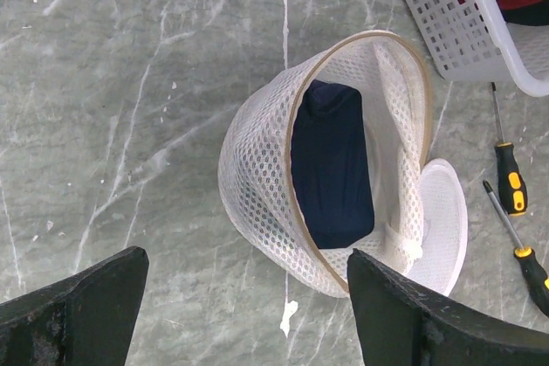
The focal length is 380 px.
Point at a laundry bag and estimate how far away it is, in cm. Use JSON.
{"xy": [371, 63], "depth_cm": 24.5}
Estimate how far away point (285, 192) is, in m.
0.206
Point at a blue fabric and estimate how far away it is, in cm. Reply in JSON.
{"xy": [327, 144], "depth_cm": 30.8}
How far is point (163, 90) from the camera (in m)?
0.303
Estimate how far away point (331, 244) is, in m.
0.319
